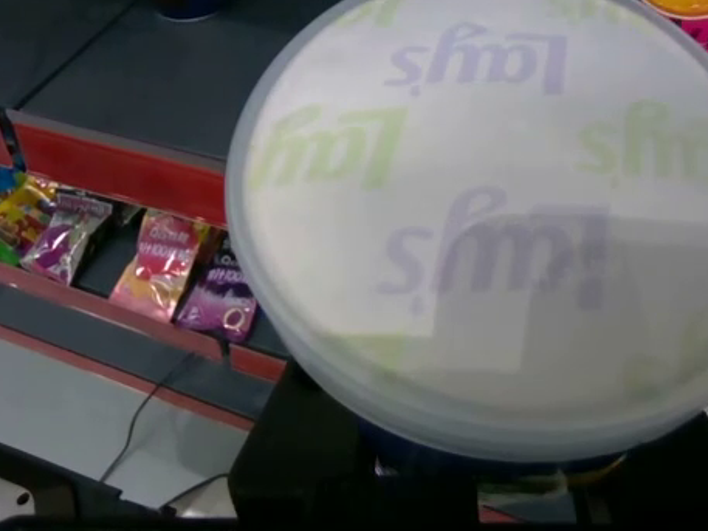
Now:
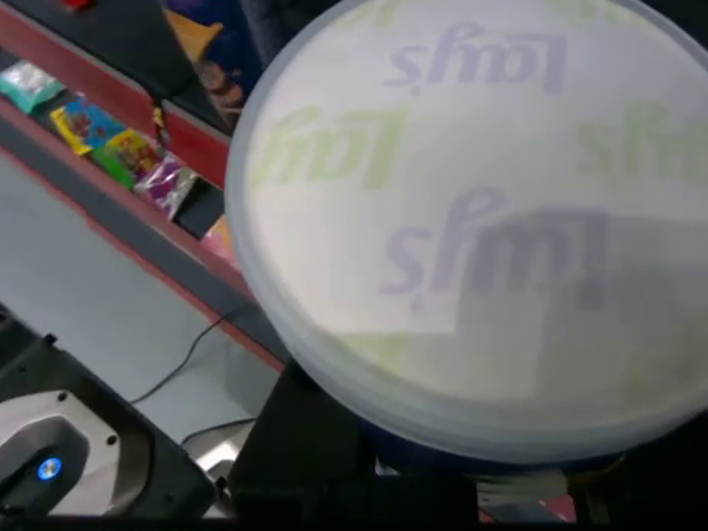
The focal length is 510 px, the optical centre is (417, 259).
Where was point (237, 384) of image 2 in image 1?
[191, 453]
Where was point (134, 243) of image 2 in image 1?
[40, 334]
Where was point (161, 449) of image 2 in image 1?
[86, 493]
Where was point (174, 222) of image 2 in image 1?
[74, 287]
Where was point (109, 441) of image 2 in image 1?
[20, 501]
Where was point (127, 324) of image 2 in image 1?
[52, 423]
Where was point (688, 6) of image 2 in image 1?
out of view
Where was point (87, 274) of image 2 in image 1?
out of view
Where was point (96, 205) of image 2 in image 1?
out of view
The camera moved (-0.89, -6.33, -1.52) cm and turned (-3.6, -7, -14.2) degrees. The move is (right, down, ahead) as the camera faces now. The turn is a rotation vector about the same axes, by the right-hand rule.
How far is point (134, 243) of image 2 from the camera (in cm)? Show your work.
In image 1: (40, 334)
Lens distortion: small
Corrected for the turn = (40, 334) rotated by (3.6, 7, 14.2) degrees = (126, 218)
Disparity in y = 218 - 243 = -25 px
Pixels from centre = 218 - 259 = -41 px
Depth = (focal length · move down - pixels from centre · move ahead) / disparity = (510 · (-6.33) - (-41) · (-1.52)) / (-25) = (-3228.3 - 62.32) / (-25) = -3290.62 / (-25) = 131.6 cm
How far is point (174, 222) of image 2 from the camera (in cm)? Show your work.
In image 1: (74, 287)
Lens distortion: small
Corrected for the turn = (74, 287) rotated by (3.6, 7, 14.2) degrees = (164, 182)
Disparity in y = 182 - 222 = -40 px
Pixels from centre = 182 - 259 = -77 px
Depth = (focal length · move down - pixels from centre · move ahead) / disparity = (510 · (-6.33) - (-77) · (-1.52)) / (-40) = (-3228.3 - 117.04) / (-40) = -3345.34 / (-40) = 83.6 cm
